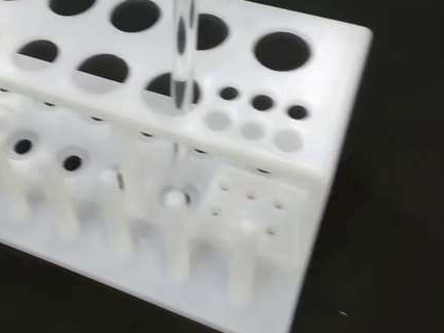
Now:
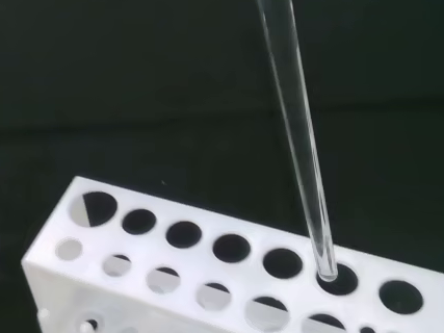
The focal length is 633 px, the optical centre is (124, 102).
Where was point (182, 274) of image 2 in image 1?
[2, 30]
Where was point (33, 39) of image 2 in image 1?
out of view
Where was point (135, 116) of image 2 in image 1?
out of view
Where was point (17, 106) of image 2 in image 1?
out of view
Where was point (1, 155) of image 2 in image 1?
out of view
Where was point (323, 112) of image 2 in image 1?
out of view
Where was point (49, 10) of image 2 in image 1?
out of view
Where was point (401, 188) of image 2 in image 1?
out of view
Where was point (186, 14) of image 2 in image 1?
out of view
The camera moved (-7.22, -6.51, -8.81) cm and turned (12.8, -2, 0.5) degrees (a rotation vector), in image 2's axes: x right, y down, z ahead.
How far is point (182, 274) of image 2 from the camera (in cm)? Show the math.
Match in image 1: (2, 30)
Lens distortion: small
Corrected for the turn = (2, 30) rotated by (-12.8, 2, -0.5) degrees = (25, 173)
Parallax in x = 25 - 182 = -157 px
Pixels from centre = 25 - 124 = -99 px
Depth = (focal length * move right - pixels from centre * move ahead) / parallax = (633 * (-7.22) - (-99) * (-8.81)) / (-157) = (-4570.26 - 872.19) / (-157) = -5442.45 / (-157) = 34.7 cm
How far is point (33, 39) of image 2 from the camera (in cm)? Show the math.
Match in image 1: out of view, so can't triangulate
Estimated depth ≈ 69.6 cm
